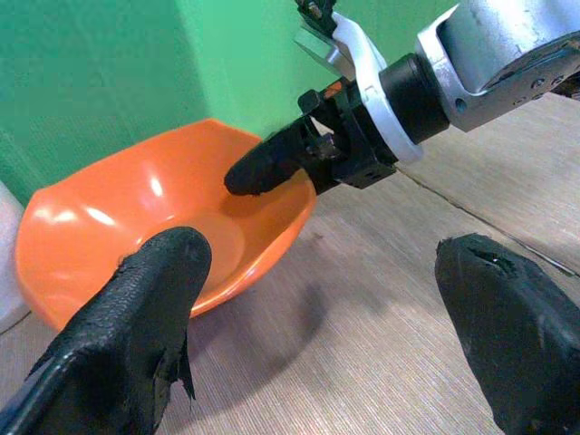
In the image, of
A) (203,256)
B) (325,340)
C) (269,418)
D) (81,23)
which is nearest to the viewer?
(203,256)

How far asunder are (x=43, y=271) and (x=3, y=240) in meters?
0.036

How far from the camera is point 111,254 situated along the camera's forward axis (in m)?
0.270

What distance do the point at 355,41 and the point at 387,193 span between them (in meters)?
0.142

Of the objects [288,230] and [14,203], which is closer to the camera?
[288,230]

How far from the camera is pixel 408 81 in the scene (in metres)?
0.178

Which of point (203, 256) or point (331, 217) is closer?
point (203, 256)

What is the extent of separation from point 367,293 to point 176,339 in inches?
7.06

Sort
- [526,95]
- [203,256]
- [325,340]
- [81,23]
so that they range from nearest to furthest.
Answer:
[203,256]
[526,95]
[325,340]
[81,23]

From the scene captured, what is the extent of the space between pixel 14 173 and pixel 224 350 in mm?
214

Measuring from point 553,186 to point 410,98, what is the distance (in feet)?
0.614

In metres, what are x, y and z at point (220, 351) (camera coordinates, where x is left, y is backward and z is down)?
(0.044, -0.225, 0.082)

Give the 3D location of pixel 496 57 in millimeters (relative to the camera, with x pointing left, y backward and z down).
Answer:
(-82, -148, -65)

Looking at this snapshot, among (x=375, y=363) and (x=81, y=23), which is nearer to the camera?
(x=375, y=363)

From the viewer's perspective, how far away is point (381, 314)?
0.229 m

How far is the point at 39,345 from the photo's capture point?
241mm

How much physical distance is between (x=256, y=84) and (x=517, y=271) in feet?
1.054

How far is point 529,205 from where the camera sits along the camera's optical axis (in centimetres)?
27.9

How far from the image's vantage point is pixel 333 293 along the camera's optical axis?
0.245 metres

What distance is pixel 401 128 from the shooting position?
0.181 meters

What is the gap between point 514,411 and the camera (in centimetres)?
7.0

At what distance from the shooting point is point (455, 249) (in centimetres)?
9.1

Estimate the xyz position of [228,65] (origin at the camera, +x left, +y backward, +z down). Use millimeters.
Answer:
(57, -328, -135)
